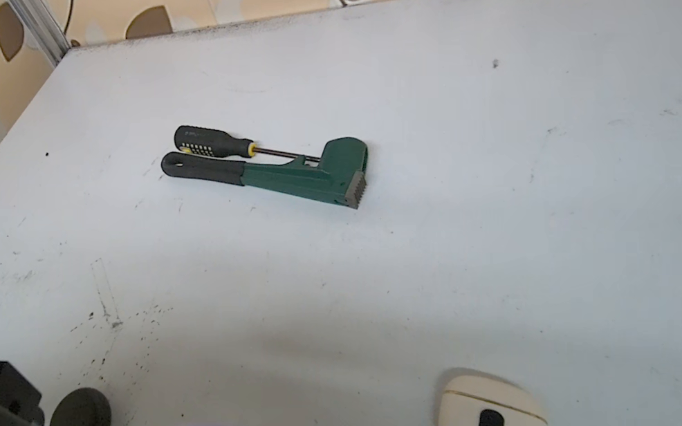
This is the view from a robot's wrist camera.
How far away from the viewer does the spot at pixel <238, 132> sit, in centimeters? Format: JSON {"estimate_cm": 51.0}
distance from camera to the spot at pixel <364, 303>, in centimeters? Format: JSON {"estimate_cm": 36.4}
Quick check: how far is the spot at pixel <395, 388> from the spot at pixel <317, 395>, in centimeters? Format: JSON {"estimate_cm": 5.2}
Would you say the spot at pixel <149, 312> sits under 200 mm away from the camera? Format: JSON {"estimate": false}
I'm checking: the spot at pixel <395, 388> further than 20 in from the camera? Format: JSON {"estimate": false}
